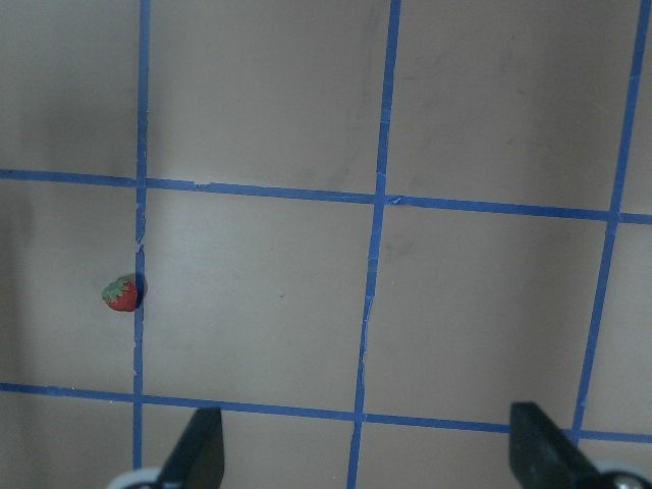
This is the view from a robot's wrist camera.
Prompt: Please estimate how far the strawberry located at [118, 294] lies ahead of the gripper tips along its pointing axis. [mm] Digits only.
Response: 311

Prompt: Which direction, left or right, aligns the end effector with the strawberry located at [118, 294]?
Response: left

